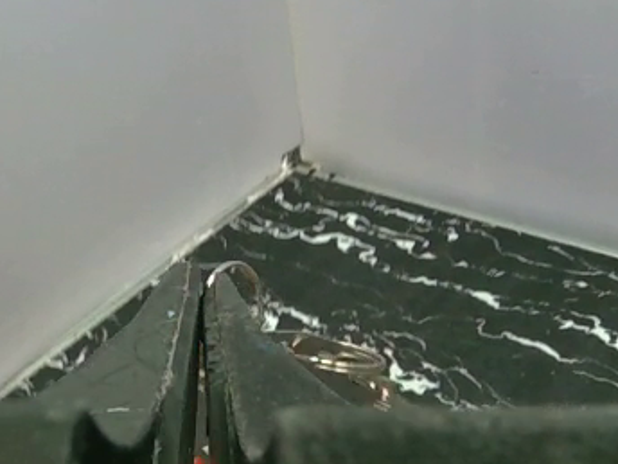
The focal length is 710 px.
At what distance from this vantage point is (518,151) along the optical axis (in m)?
0.753

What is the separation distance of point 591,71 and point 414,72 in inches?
7.19

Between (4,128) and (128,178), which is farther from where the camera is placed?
(128,178)

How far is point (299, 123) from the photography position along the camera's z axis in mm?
924

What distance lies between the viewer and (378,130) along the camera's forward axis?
0.851 metres

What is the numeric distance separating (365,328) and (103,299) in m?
0.269

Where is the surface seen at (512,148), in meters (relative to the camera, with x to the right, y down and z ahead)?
(0.207, -0.087, 0.754)

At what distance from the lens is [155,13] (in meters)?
0.685

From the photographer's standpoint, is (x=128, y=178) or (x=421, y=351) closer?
(x=421, y=351)

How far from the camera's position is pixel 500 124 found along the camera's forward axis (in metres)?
0.748

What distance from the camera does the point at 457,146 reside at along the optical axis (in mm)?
796

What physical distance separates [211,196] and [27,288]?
25.2cm

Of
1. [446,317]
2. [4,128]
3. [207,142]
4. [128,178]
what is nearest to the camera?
[4,128]

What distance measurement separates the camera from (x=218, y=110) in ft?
2.616

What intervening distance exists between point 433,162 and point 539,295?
22.4cm

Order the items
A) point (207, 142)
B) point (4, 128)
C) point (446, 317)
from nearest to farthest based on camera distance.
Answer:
point (4, 128)
point (446, 317)
point (207, 142)

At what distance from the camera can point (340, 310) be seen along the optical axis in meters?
0.666

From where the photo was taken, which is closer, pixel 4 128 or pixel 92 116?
pixel 4 128

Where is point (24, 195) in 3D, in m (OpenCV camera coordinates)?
(-0.261, -0.033, 0.618)

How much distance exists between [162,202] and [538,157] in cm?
39.2

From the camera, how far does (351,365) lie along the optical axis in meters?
0.593

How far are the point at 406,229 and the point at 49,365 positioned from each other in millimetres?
387

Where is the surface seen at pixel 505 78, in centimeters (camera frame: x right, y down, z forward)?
(19.1, -15.1, 71.7)
